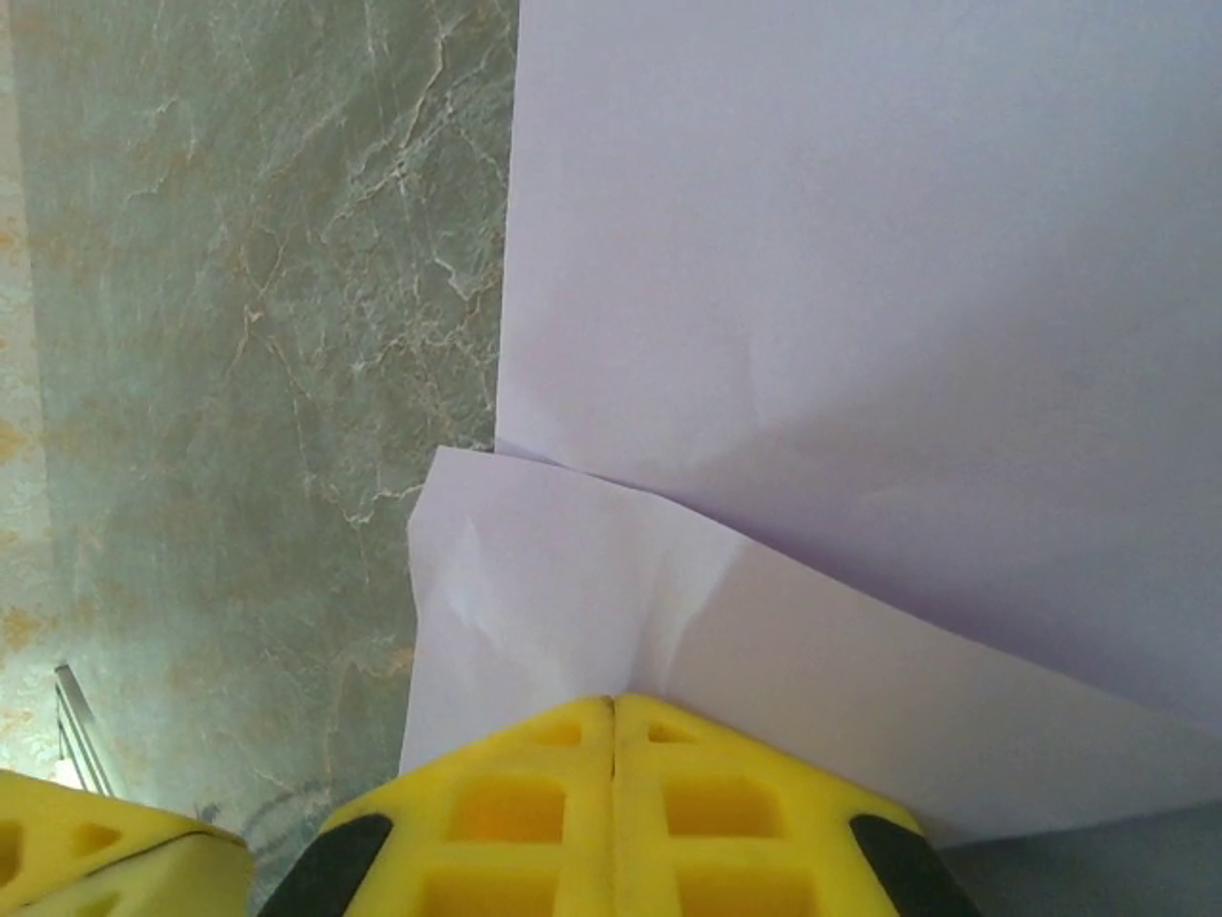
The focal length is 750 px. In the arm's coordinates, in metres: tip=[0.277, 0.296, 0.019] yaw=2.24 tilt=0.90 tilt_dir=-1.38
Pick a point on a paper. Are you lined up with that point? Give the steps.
Paper: pixel (562, 583)
Spot straight below the gripper: (644, 723)
Gap right in the picture ~ -0.016 m
Gap up in the picture ~ 0.015 m
Picture right, in the arm's axes = (cos(yaw), sin(yaw)) = (cos(2.24), sin(2.24)) = (-0.620, 0.784)
Picture up, in the arm's axes = (-sin(yaw), cos(yaw)) = (-0.784, -0.620)
Move = gap right * picture right + gap up * picture up = -0.016 * (-0.620, 0.784) + 0.015 * (-0.784, -0.620) = (-0.002, -0.022) m
Target = tip + move = (0.277, 0.296) + (-0.002, -0.022) = (0.275, 0.274) m
Distance to move = sqrt((-0.002)**2 + (-0.022)**2) = 0.022 m
Lined up (within 0.02 m)? 0.022 >= 0.02, so no
